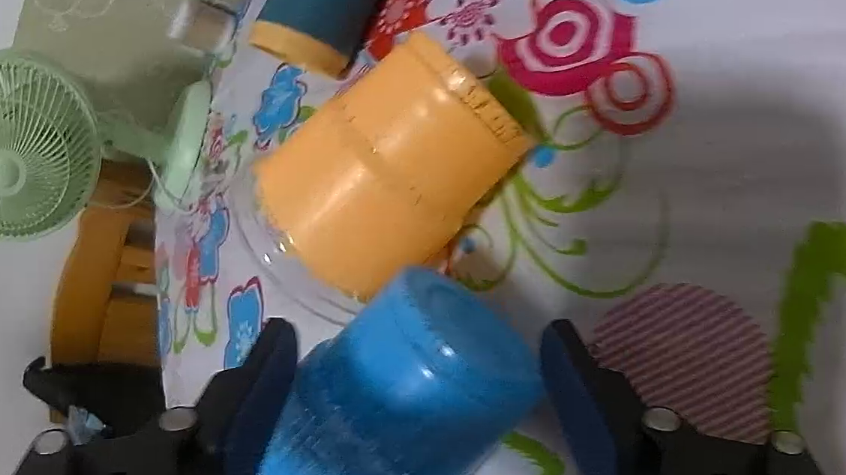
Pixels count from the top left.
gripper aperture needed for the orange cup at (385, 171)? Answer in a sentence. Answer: I'd say 6.9 centimetres.
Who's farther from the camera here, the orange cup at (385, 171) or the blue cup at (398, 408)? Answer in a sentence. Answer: My answer is the orange cup.
